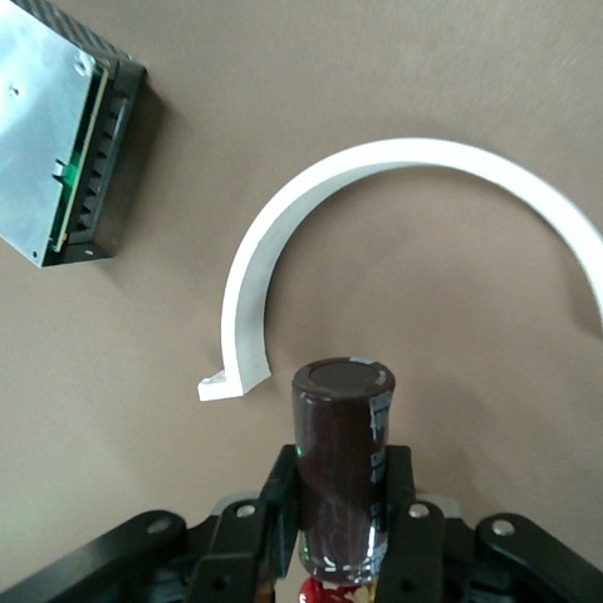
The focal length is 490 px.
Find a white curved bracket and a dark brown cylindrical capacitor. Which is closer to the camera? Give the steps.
White curved bracket: at (408, 156), depth ≈ 16.8 cm
Dark brown cylindrical capacitor: at (342, 440), depth ≈ 12.9 cm
Comparison: 12.9 < 16.8
Closer: dark brown cylindrical capacitor
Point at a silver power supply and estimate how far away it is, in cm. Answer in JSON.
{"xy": [44, 137], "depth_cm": 20.3}
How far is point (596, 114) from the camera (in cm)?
16.4
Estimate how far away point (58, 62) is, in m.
0.19
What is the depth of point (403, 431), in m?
0.21
